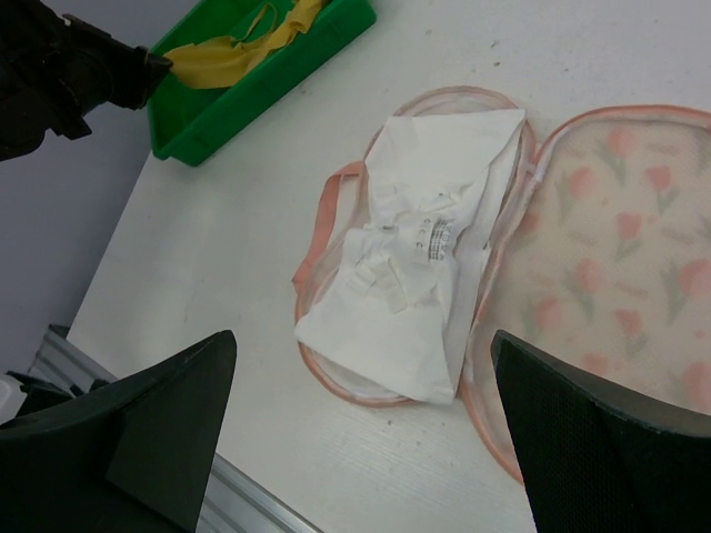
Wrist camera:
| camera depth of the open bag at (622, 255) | 34 centimeters |
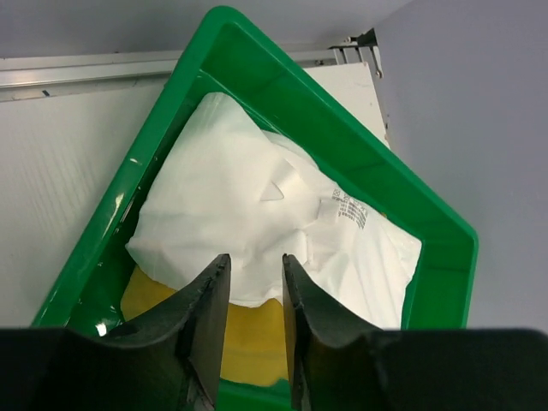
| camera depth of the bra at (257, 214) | 23 centimeters |
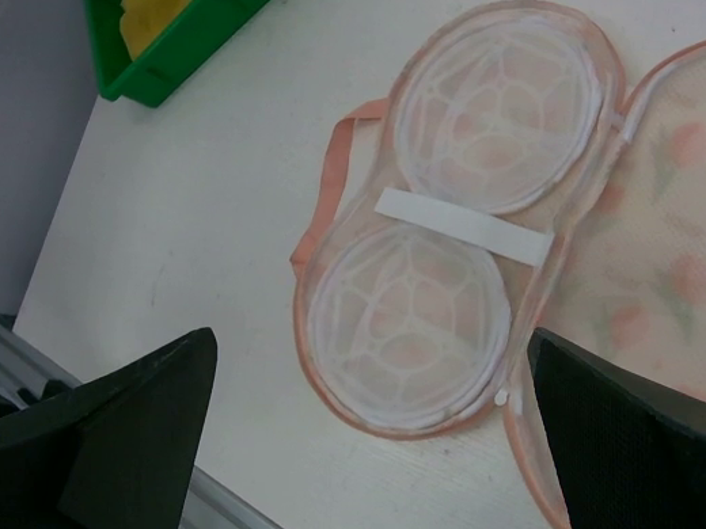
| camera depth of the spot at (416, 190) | 40 centimeters |
